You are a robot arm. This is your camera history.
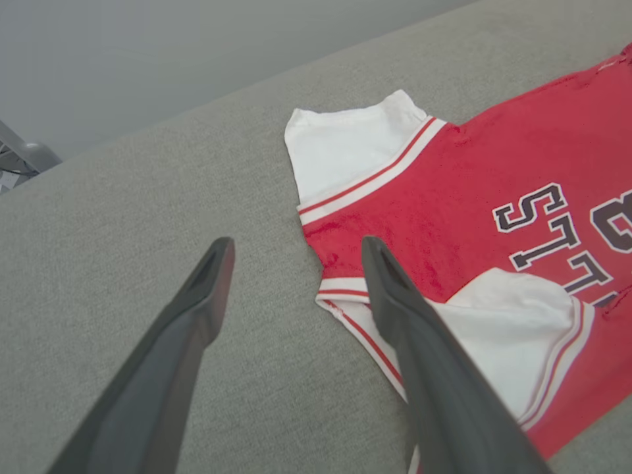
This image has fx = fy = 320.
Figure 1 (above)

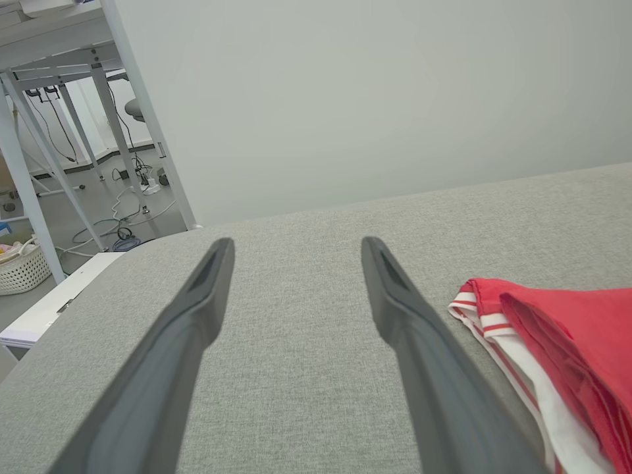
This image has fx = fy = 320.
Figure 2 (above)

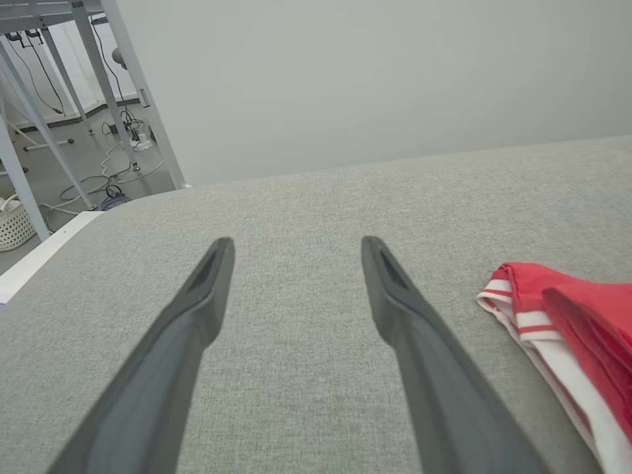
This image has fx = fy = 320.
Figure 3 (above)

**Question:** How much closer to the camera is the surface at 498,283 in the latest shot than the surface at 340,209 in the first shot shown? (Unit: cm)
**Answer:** 5.7 centimeters

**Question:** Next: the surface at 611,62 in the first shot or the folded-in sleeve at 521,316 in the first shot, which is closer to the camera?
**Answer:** the folded-in sleeve at 521,316 in the first shot

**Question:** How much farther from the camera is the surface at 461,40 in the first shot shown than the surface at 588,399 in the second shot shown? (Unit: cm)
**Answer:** 22.5 centimeters

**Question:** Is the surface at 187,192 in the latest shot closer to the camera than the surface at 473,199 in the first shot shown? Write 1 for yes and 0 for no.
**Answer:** 0

